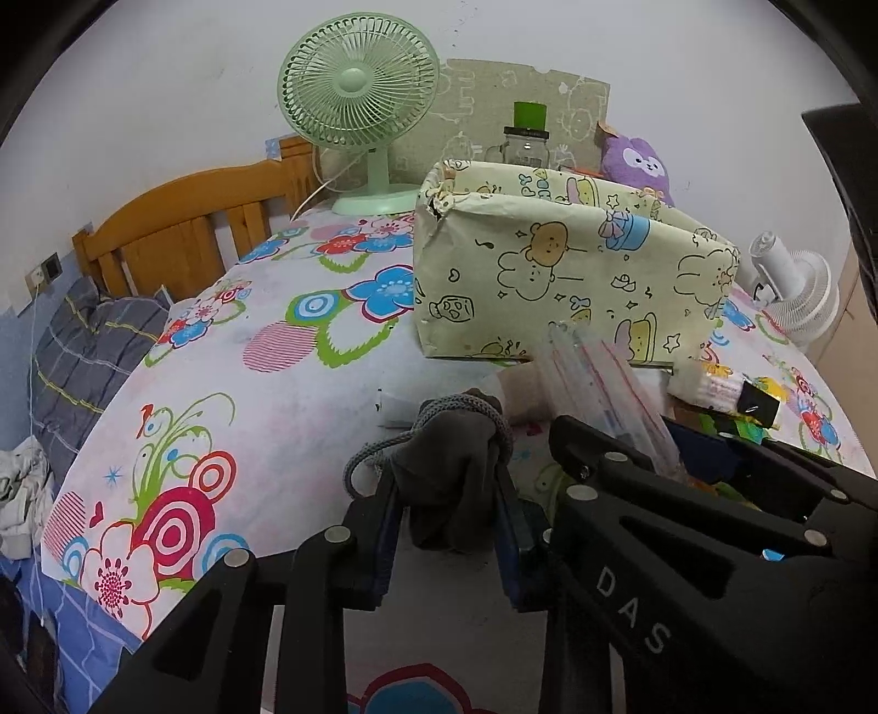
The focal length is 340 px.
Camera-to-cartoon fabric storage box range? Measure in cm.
Roughly 14.9 centimeters from the viewpoint.
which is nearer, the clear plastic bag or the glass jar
The nearer one is the clear plastic bag.
